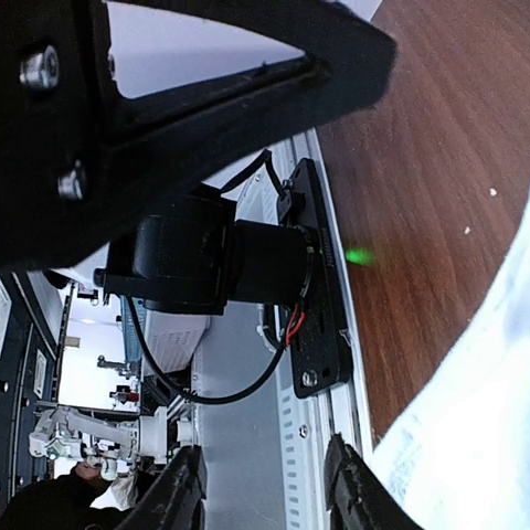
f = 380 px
How far must I push the gripper forward so the fingertips line up with the towel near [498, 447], in centimeters?
Answer: 1.0 centimeters
The gripper must shift which way to line up with the towel, left or right?
Answer: right
How much do I need to move up or down, in my own frame, to center the gripper on the towel, in centimeters?
Answer: 2.1 centimeters down
